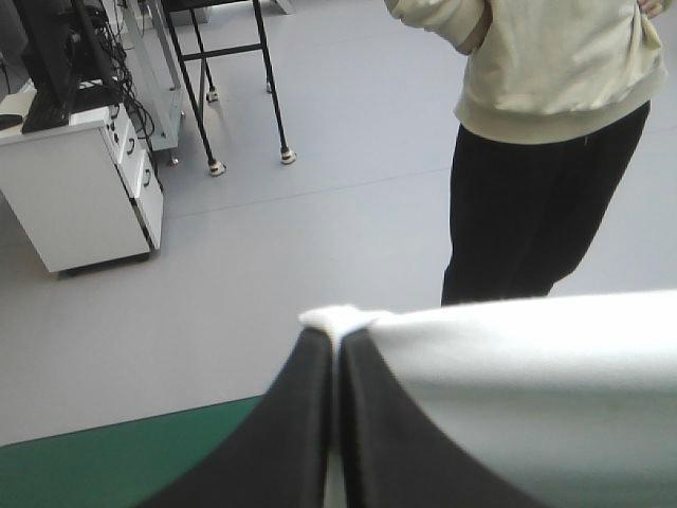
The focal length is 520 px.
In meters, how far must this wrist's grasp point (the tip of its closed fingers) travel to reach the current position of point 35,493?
0.520

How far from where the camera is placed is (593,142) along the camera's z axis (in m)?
0.878

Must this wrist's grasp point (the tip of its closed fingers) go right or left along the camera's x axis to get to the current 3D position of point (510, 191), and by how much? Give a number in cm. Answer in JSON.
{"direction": "right", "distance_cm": 29.1}

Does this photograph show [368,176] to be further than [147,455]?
Yes

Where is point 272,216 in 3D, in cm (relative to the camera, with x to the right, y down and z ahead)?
(-29.4, -5.5, 248.4)

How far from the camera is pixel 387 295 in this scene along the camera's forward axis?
1.953 m

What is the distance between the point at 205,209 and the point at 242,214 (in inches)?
8.52

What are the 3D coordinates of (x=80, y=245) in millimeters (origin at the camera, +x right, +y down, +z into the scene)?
(-1054, 71, 2196)

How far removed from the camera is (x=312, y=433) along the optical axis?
0.076 meters

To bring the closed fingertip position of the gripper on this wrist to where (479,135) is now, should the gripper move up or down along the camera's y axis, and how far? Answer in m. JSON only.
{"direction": "up", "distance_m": 0.179}

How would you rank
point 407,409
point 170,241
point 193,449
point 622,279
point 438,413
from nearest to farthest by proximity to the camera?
1. point 407,409
2. point 438,413
3. point 193,449
4. point 622,279
5. point 170,241

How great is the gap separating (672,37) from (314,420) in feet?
12.383

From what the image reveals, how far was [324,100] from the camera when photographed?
3504 mm

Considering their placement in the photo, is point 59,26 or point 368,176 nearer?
point 59,26

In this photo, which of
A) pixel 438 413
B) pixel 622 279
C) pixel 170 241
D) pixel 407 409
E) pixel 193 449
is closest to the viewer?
pixel 407 409

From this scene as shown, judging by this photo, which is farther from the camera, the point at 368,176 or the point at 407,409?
the point at 368,176

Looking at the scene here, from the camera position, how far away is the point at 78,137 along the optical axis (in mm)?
1945

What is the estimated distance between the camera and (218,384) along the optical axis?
173.5 centimetres

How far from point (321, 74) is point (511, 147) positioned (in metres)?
3.227

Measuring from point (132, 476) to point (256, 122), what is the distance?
302.6 centimetres

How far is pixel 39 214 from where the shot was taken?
6.810ft

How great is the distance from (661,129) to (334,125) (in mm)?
1682

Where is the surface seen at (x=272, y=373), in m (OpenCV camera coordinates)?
(-0.205, 0.483, 1.744)

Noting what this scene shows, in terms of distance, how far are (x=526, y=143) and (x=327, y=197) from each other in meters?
1.767

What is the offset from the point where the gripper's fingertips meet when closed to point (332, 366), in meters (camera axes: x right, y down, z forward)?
(-0.002, -0.004, -0.016)

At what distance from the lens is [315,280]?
2.079 m

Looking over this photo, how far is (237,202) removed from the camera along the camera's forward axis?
2.631 metres
